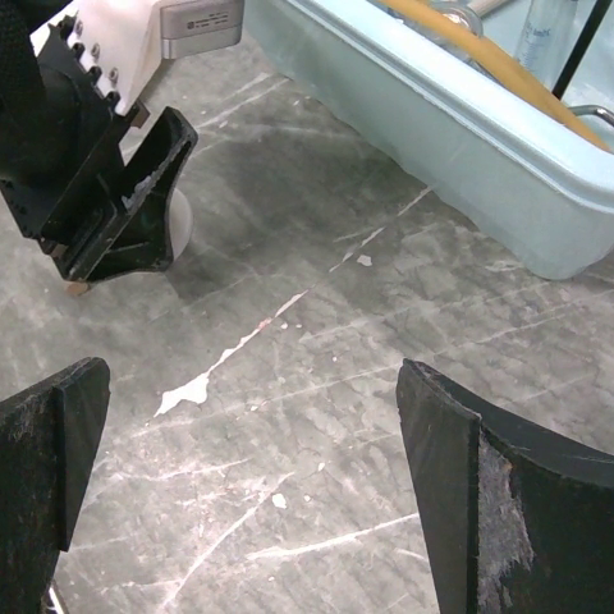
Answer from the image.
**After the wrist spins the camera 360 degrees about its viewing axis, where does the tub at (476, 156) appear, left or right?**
right

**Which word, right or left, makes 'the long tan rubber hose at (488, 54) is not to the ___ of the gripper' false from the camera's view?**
right

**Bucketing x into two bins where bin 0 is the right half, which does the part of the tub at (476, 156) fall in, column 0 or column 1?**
column 0

